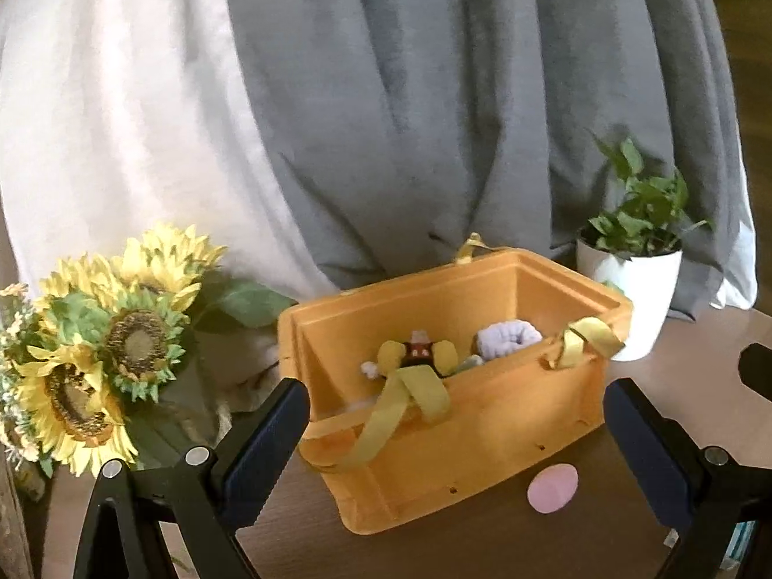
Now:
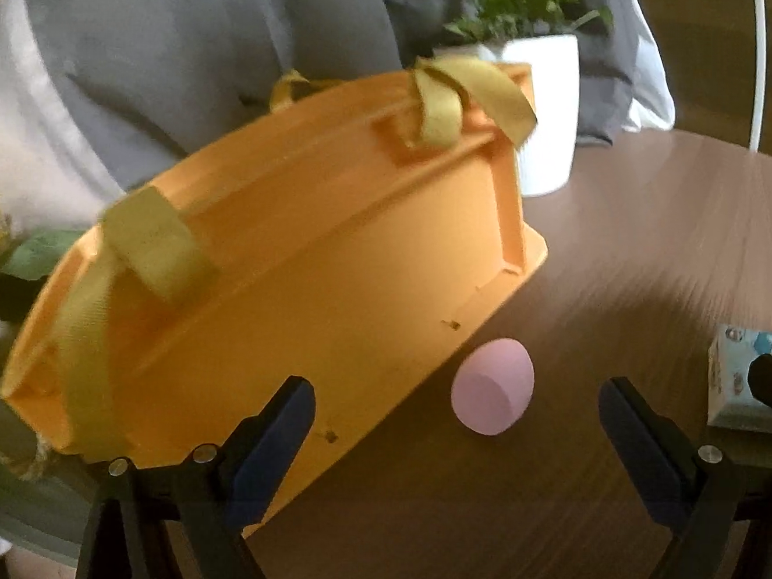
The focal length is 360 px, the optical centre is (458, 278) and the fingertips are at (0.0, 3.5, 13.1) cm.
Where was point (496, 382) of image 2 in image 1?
[555, 486]
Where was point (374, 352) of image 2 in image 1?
[495, 453]
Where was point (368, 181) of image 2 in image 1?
[528, 379]
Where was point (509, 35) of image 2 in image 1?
[632, 251]
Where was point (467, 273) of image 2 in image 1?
[557, 420]
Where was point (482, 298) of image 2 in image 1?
[562, 435]
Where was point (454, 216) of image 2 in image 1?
[562, 391]
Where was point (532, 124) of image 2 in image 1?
[621, 348]
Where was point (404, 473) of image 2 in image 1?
[489, 520]
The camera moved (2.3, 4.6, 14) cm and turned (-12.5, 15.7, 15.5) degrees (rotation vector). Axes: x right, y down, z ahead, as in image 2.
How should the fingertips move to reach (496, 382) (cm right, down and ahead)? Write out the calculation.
In image 1: (555, 486)
Lens distortion: too large to triangulate
Estimated depth ~ 15.5 cm
Right of the camera = (x - centre x) * depth / focal length = (496 - 458) * 15.5 / 360 = 1.6 cm
Down from the camera = (y - centre y) * depth / focal length = (382 - 278) * 15.5 / 360 = 4.5 cm
From the fingertips = (right, down, depth) - fingertips = (1.6, 4.5, 15.5) - (0.0, 3.5, 13.1) = (1.6, 1.0, 2.4) cm
Between the fingers? no
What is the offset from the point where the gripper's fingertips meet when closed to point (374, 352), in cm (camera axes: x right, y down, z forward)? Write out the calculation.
In image 1: (495, 453)
Lens distortion: too large to triangulate
Estimated depth ~ 17.2 cm
Right of the camera ~ -4.1 cm
Down from the camera ~ 3.7 cm
From the fingertips = (right, down, depth) - fingertips = (-4.1, 3.7, 17.2) - (0.0, 3.5, 13.1) = (-4.1, 0.2, 4.1) cm
Between the fingers? no
